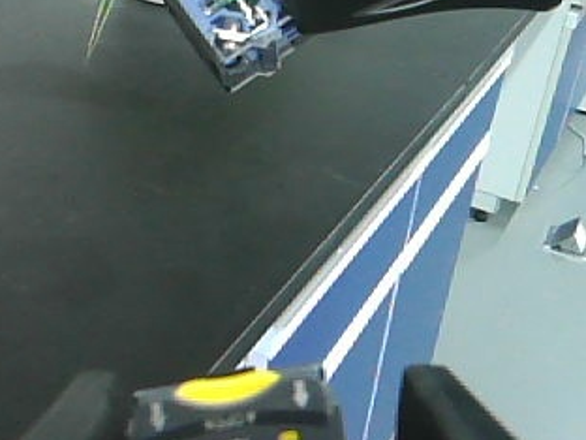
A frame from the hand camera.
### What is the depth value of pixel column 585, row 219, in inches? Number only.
94.4

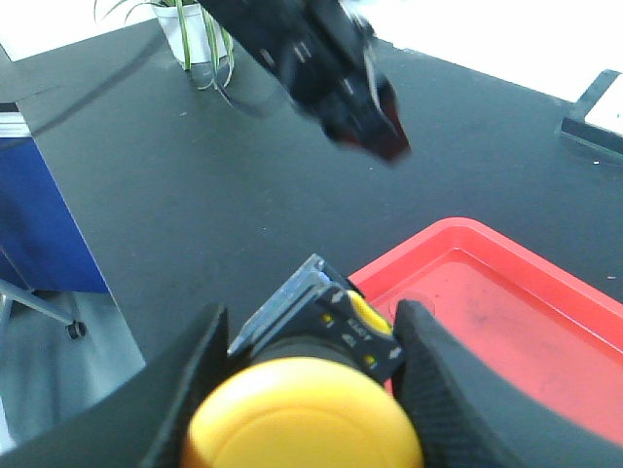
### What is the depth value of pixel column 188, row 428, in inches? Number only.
3.1

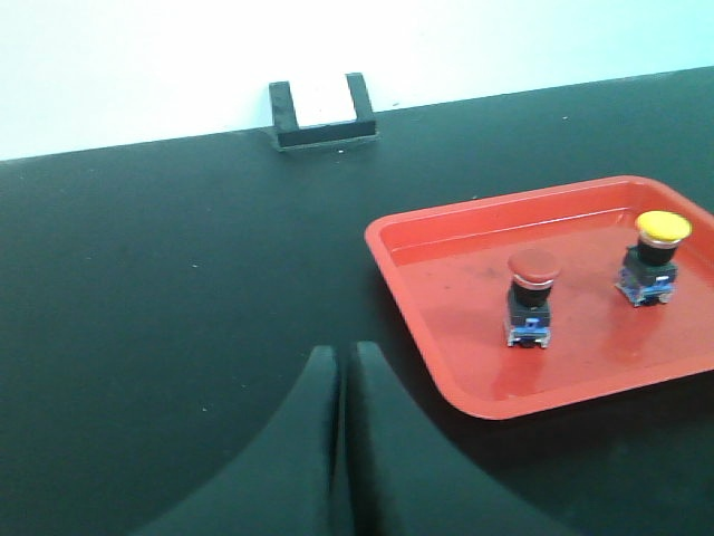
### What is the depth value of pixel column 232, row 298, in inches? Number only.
20.5

